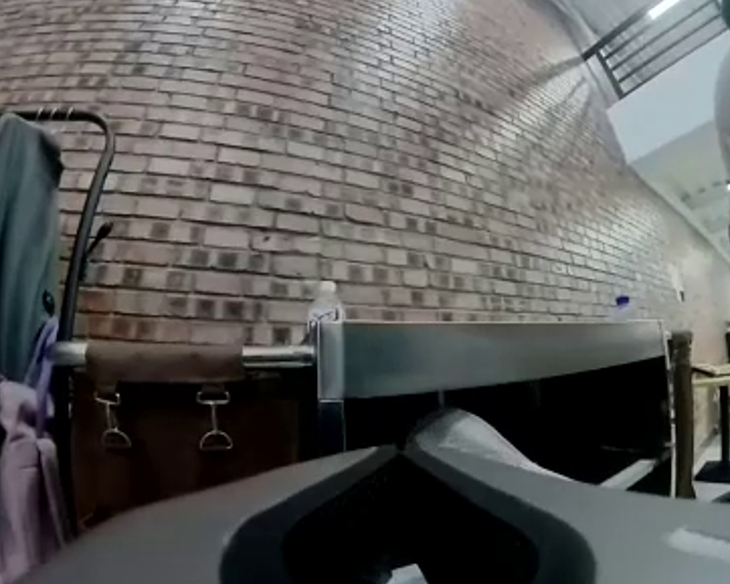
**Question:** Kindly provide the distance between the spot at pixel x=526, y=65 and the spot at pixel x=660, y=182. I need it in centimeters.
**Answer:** Approx. 185.7 centimeters

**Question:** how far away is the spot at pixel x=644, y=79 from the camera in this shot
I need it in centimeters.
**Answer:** Approx. 198.5 centimeters

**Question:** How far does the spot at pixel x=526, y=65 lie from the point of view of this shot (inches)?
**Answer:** Approx. 65.0 inches

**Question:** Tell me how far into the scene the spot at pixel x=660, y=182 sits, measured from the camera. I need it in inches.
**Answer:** Approx. 81.7 inches

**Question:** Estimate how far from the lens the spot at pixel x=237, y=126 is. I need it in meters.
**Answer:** Approx. 0.817 meters

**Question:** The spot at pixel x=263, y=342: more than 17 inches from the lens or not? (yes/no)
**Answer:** Yes

